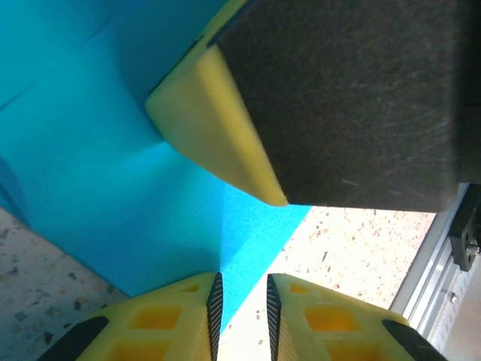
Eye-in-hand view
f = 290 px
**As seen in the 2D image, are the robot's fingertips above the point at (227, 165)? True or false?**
False

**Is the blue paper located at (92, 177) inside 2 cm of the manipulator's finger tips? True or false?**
False

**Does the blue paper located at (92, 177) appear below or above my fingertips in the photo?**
Above

